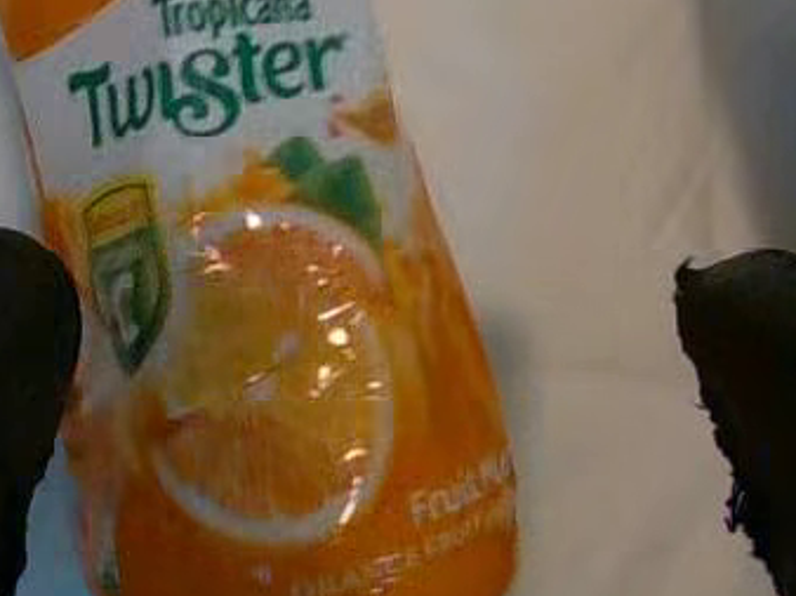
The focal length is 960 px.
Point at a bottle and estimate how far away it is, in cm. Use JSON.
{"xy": [288, 453], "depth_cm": 11.5}
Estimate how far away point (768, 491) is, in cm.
8.4
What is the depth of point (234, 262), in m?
0.118
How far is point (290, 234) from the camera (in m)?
0.120
